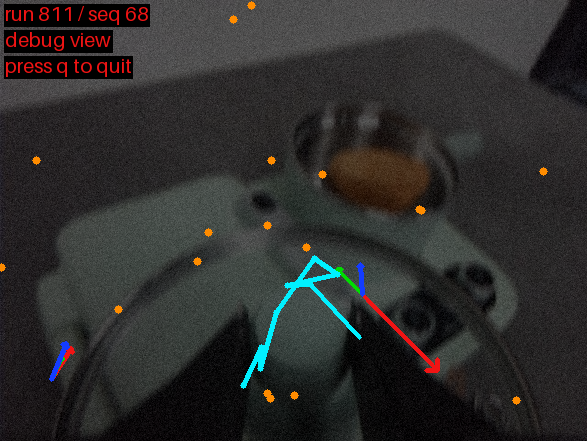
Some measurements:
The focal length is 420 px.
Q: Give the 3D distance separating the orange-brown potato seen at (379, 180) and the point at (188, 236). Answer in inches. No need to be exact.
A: 7in.
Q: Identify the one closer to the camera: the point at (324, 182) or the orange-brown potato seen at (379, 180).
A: The orange-brown potato seen at (379, 180).
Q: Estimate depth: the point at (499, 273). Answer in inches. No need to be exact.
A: 16in.
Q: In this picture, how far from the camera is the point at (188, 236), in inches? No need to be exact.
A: 13in.
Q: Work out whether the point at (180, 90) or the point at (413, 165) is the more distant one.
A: The point at (180, 90).
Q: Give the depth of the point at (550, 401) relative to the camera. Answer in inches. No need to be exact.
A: 15in.
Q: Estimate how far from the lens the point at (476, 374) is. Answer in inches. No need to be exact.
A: 16in.
